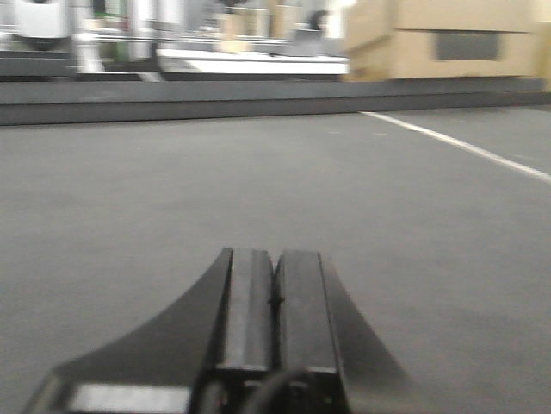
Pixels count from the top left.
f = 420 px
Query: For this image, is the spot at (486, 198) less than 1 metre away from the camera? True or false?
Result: True
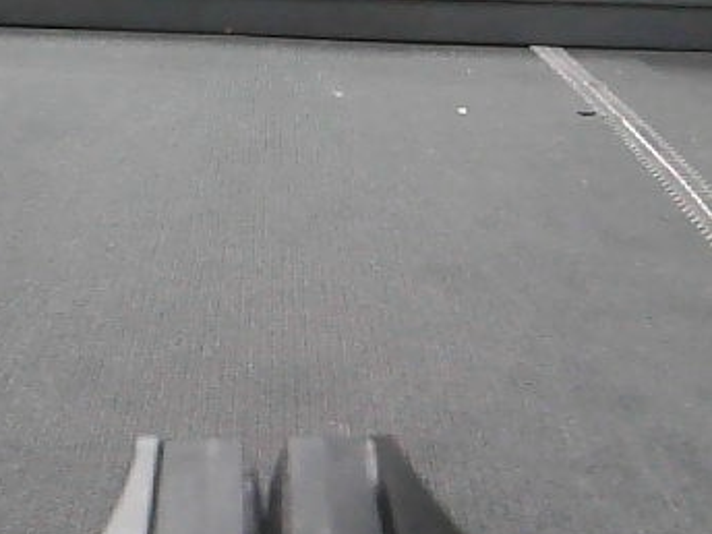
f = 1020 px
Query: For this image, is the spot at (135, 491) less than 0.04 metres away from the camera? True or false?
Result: False
